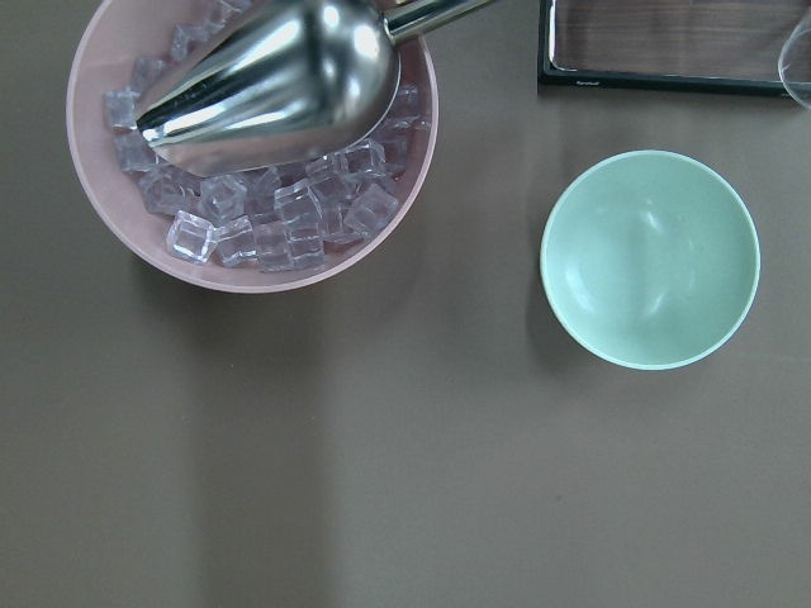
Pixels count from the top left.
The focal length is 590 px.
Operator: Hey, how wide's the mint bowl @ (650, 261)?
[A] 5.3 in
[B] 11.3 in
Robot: A
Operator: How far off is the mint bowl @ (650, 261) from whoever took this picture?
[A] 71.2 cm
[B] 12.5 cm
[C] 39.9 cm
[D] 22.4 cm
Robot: C
